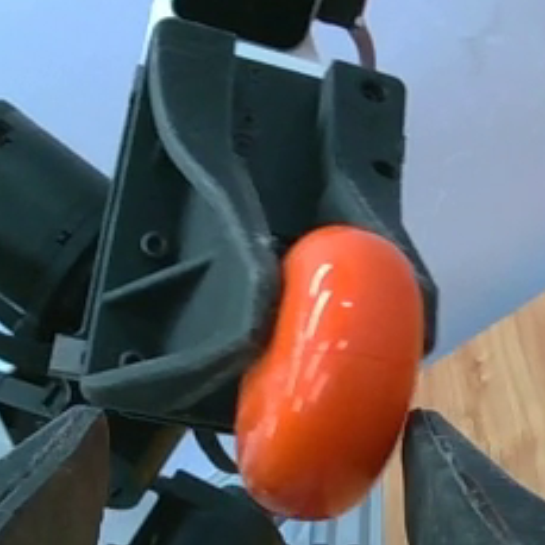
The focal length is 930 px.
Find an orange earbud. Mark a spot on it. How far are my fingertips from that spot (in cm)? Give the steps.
Where the fingertips would meet: pixel (252, 432), depth ≈ 14.9 cm
Orange earbud: pixel (324, 401), depth ≈ 13.3 cm
Ahead = object depth - fingertip depth = 13.3 - 14.9 = -1.6 cm
Right of the fingertips ≈ 1.1 cm
Down from the fingertips ≈ -0.7 cm
Straight-line distance = √(ahead² + right² + down²) = √((-1.6)² + 1.1² + (-0.7)²) = 2.1 cm
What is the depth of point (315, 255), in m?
0.14
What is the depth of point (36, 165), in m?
0.30
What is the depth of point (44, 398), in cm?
35.9
